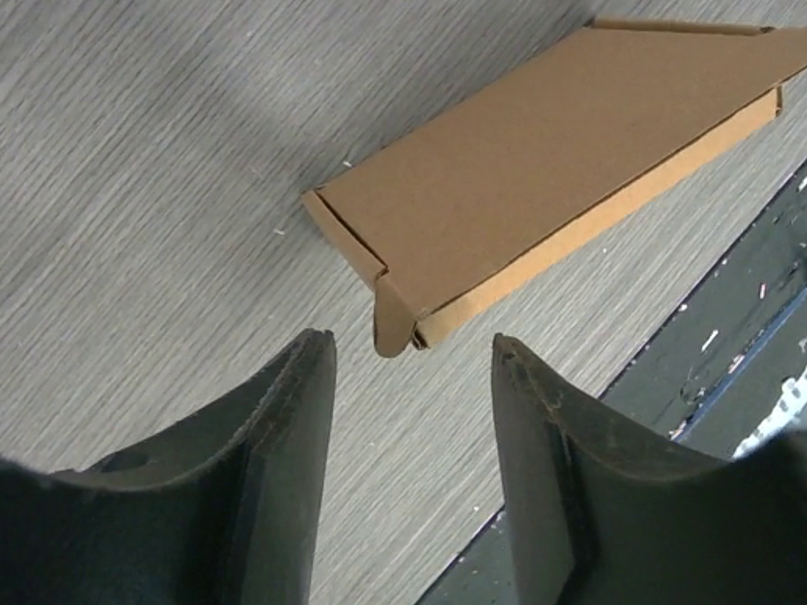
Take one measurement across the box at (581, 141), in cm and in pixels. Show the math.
Physical size ≈ 13.3 cm
Opposite edges: (359, 275), (771, 28)
Apparent size = √((771 - 359)² + (275 - 28)²) = 480 px
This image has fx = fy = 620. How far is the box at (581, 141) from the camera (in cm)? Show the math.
Depth = focal length · physical size / apparent size = 620 · 13.3 / 480 = 17.2 cm
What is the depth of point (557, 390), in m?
0.10
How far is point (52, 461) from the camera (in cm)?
21.8
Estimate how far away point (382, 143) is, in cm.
22.5
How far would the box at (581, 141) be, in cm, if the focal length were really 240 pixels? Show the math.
Depth = focal length · physical size / apparent size = 240 · 13.3 / 480 = 6.7 cm
